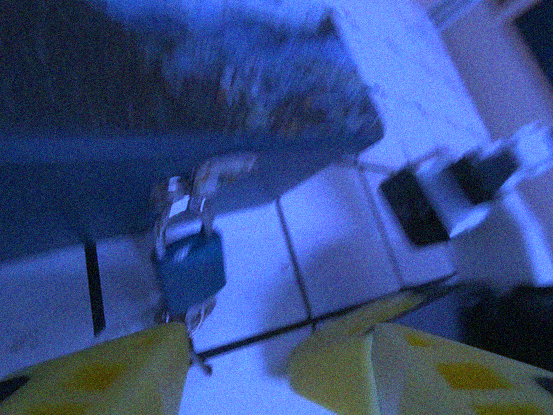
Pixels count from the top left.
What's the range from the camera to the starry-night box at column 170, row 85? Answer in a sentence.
The z-distance from the camera to the starry-night box at column 170, row 85 is 0.081 meters.
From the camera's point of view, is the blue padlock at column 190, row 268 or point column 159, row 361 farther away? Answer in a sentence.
Between point column 159, row 361 and the blue padlock at column 190, row 268, the greater distance from the camera belongs to the blue padlock at column 190, row 268.
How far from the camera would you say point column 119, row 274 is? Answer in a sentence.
In camera coordinates, point column 119, row 274 has a depth of 0.127 meters.
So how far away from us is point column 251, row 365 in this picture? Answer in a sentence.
The camera is separated from point column 251, row 365 by 0.147 meters.
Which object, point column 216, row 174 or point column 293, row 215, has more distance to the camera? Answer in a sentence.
In this photo, of point column 216, row 174 and point column 293, row 215, the more distant one is point column 293, row 215.
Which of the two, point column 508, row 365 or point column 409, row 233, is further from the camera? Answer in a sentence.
Comparing point column 508, row 365 with point column 409, row 233, the object at greater depth is point column 409, row 233.
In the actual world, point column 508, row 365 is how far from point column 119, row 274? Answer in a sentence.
A straight line from point column 508, row 365 to point column 119, row 274 would be 0.119 meters long.
